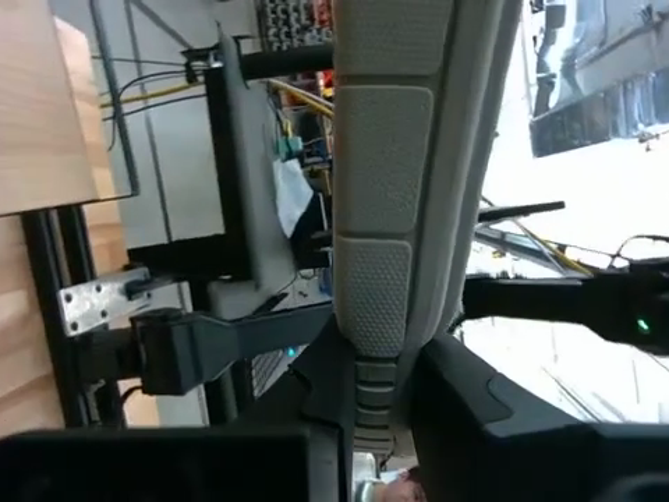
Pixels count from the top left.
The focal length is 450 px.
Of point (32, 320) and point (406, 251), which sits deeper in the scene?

point (32, 320)

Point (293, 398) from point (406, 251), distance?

roughly 30mm

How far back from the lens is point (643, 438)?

roughly 35mm

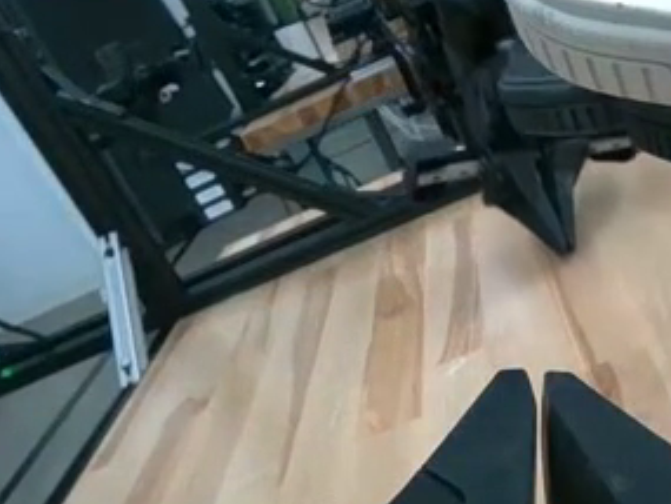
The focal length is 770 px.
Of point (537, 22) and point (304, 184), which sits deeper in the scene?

point (304, 184)

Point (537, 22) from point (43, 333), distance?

roughly 831mm

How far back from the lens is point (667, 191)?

roughly 535mm

